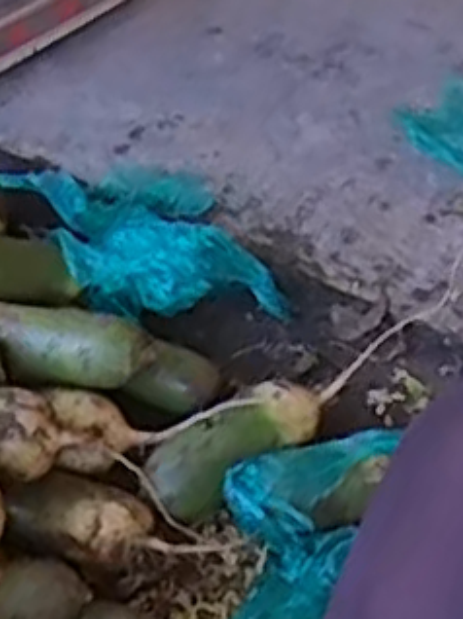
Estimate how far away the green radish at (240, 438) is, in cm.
93.1
